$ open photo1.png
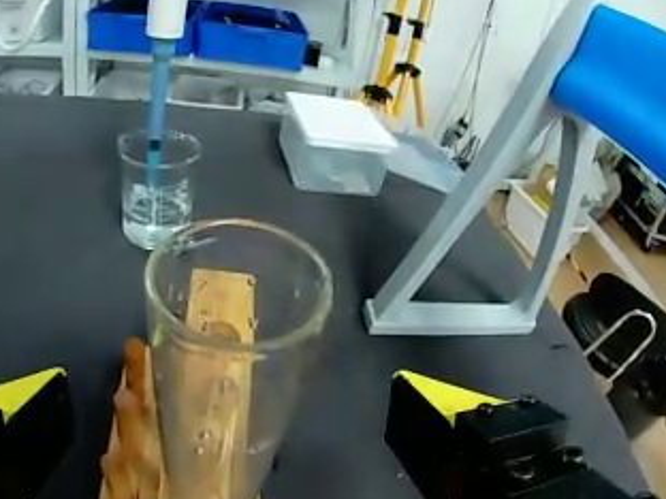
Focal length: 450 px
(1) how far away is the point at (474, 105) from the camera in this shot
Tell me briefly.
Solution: 2.50 meters or so.
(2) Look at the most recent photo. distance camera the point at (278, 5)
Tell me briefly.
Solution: The point at (278, 5) sits about 1.96 meters away.
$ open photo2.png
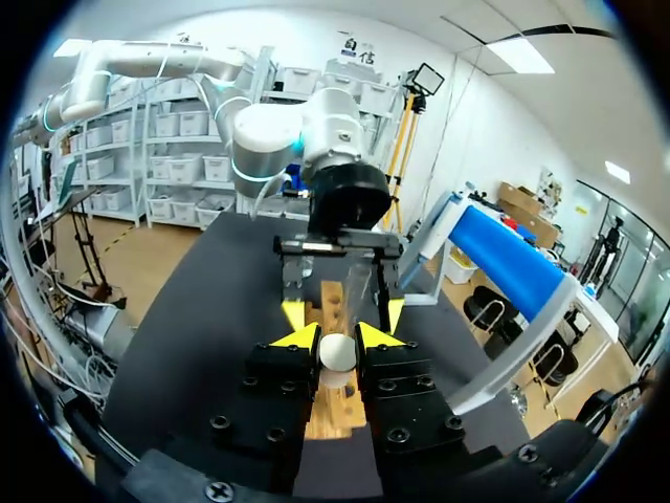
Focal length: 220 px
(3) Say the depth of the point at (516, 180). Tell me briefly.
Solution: Close to 2.60 meters.
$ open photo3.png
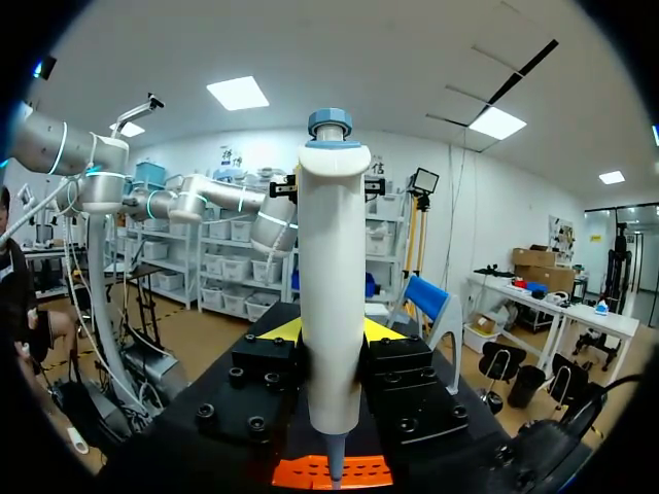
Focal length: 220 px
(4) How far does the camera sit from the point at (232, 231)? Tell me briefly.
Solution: Approximately 2.32 meters.
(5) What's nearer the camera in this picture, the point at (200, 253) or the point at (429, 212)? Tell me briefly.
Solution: The closer one is the point at (200, 253).
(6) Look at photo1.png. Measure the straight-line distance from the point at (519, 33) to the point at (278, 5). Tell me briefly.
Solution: Straight line: 1.41 meters.
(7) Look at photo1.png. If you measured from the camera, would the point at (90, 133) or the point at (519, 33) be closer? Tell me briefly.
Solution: The point at (90, 133).
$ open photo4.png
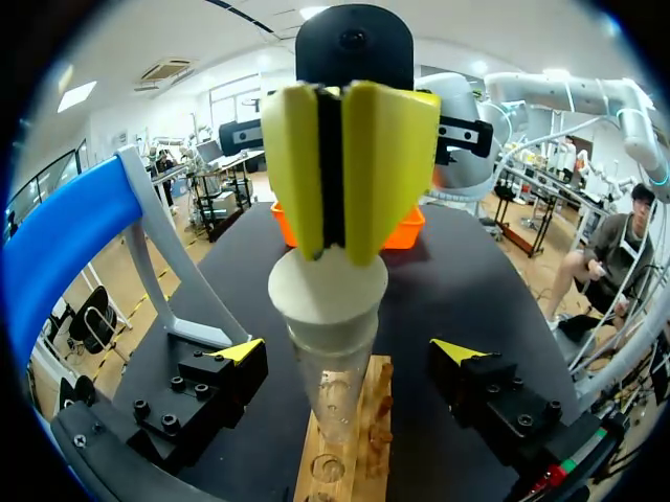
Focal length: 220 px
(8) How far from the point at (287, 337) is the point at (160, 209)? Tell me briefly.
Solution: It's about 0.22 meters.
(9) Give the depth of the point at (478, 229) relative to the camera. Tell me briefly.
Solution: The depth is 0.52 meters.
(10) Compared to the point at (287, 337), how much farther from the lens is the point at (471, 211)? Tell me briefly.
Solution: It's 1.86 meters deeper.
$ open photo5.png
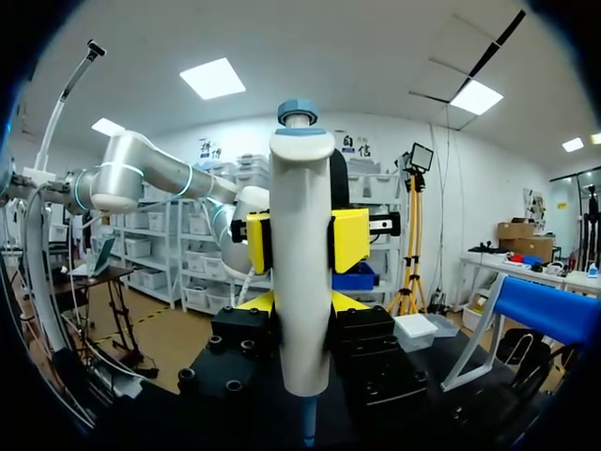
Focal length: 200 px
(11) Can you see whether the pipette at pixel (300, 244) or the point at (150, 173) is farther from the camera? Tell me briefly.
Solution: The point at (150, 173) is deeper.
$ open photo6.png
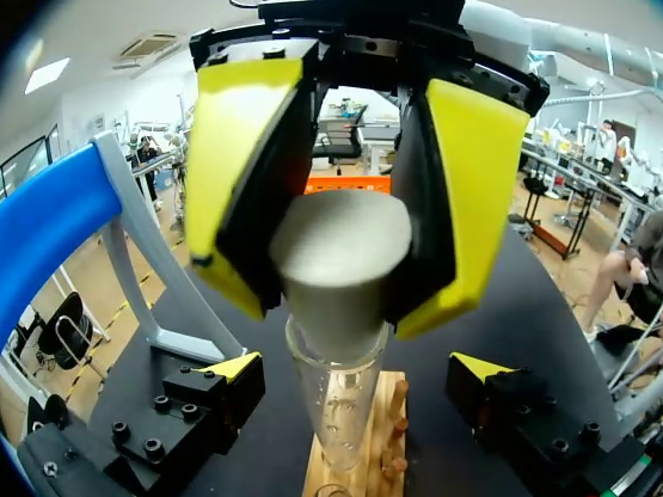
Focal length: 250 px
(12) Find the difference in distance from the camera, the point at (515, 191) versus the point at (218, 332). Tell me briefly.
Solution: About 2.61 meters further away.
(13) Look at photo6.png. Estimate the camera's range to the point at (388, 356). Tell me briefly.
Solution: It's 0.26 meters away.
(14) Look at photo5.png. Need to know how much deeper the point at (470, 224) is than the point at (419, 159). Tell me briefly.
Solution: My estimate is 0.66 meters.
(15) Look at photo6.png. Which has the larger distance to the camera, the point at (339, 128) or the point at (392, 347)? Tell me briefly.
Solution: The farther one is the point at (339, 128).
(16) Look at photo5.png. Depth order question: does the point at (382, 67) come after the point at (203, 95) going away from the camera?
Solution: no
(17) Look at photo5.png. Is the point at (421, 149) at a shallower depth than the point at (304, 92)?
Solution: yes
